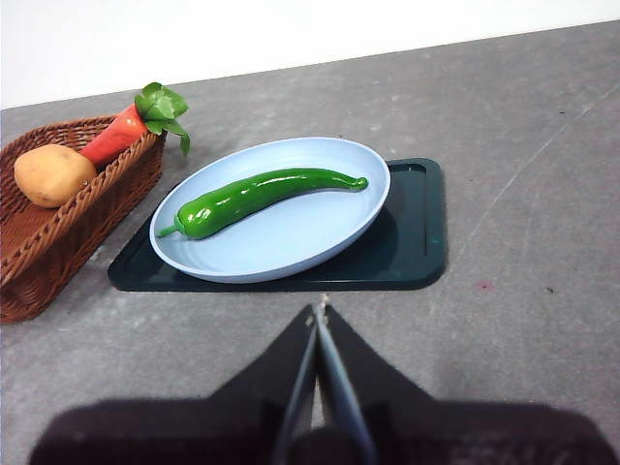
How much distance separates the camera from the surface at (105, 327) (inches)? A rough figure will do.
Around 12in.
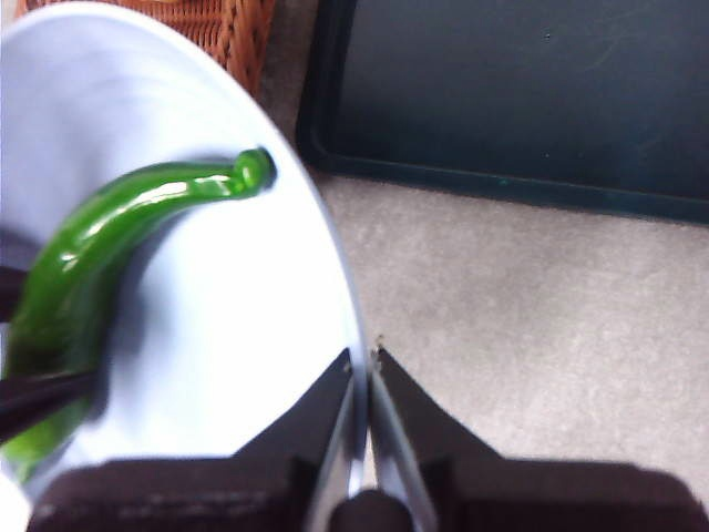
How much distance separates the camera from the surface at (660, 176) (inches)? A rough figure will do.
Around 9in.
